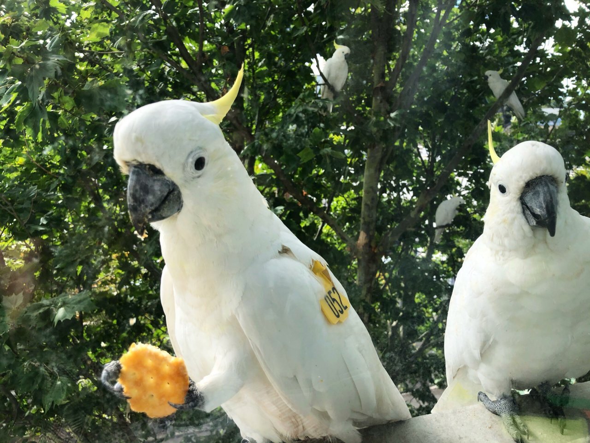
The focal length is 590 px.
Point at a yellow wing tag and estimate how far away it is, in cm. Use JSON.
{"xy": [331, 296], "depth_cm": 43.2}
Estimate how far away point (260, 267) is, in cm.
39.8
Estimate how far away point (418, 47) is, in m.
0.441
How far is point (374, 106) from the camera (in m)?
0.452
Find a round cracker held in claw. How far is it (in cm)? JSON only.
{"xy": [153, 380], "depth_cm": 35.5}
